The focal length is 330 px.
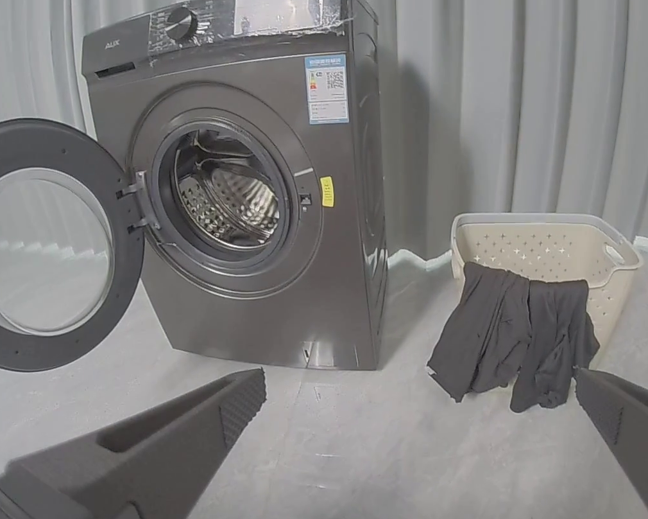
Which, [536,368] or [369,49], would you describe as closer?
[536,368]

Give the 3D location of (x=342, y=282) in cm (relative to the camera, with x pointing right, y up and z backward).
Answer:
(3.7, -4.7, -69.6)

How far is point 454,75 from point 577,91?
44.6cm

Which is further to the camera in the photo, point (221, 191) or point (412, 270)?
point (412, 270)

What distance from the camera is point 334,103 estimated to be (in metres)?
0.513

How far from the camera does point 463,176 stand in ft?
3.590

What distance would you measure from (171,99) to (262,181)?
0.382 meters

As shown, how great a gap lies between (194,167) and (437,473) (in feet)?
3.278

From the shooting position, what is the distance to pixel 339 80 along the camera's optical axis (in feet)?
1.612

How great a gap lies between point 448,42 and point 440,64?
0.260ft

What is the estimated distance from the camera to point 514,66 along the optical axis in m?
0.805

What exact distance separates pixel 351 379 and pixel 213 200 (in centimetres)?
62.5

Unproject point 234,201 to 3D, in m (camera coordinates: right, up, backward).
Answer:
(-0.271, 0.167, -1.004)

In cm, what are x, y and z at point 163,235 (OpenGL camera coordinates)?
(-37.8, 4.7, -77.4)

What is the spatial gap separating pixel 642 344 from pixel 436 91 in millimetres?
993

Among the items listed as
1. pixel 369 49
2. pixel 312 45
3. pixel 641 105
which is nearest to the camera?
pixel 312 45

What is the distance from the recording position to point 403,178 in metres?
1.121

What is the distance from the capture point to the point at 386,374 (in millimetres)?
830

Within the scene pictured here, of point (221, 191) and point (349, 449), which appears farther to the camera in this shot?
point (221, 191)

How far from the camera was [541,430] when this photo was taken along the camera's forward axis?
1.923ft

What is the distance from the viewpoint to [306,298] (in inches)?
29.25

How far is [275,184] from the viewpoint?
2.048 feet

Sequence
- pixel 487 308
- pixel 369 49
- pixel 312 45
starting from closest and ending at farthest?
1. pixel 312 45
2. pixel 487 308
3. pixel 369 49
